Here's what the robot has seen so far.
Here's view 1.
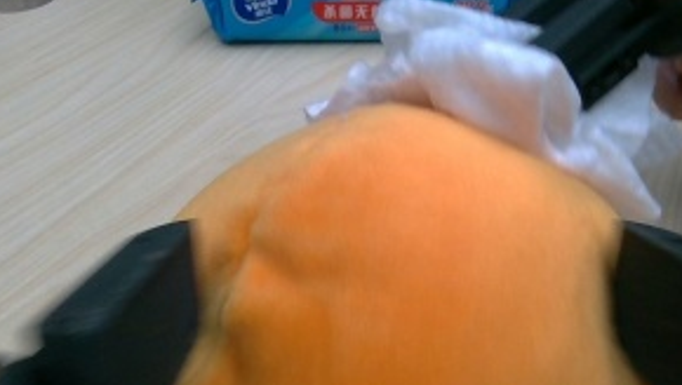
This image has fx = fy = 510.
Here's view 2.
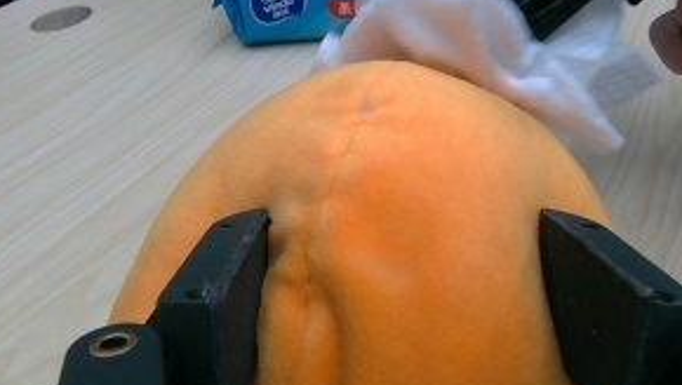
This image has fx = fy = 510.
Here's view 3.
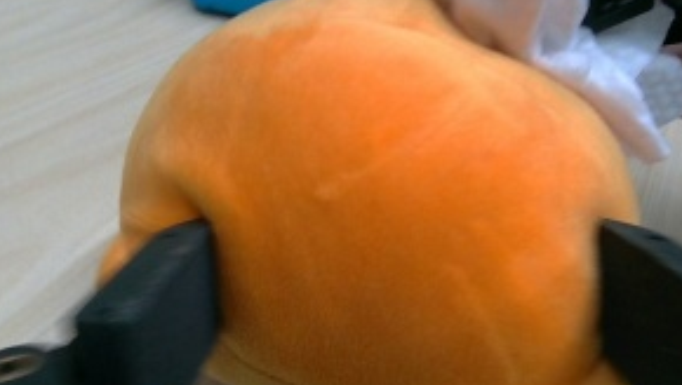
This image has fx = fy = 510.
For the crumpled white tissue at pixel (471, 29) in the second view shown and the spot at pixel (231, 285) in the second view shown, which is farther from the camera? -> The crumpled white tissue at pixel (471, 29) in the second view shown is further away.
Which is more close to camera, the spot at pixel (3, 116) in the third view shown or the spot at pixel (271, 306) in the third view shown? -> The spot at pixel (271, 306) in the third view shown, I think.
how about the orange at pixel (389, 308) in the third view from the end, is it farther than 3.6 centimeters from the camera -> yes
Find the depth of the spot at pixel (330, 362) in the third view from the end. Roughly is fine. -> Around 8 centimeters.
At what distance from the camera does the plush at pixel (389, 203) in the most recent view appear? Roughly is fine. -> It's about 8 centimeters away.
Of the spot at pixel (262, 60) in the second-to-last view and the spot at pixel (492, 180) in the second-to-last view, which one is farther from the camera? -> The spot at pixel (262, 60) in the second-to-last view, it's more distant.
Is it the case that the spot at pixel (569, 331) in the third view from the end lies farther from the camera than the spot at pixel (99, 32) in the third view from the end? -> no
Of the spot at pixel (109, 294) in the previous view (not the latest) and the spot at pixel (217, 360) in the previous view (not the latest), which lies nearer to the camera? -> The spot at pixel (217, 360) in the previous view (not the latest) is closer.
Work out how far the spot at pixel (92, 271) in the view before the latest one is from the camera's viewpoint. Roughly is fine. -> I'd say 22 centimeters.
